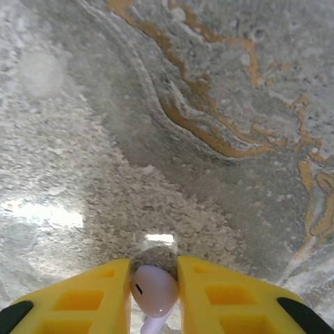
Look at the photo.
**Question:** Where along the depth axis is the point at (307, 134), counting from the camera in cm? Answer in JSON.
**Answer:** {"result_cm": 7.8}

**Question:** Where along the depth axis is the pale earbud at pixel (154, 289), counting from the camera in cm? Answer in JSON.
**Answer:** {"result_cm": 8.7}

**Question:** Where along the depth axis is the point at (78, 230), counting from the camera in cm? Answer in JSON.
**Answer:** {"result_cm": 8.9}

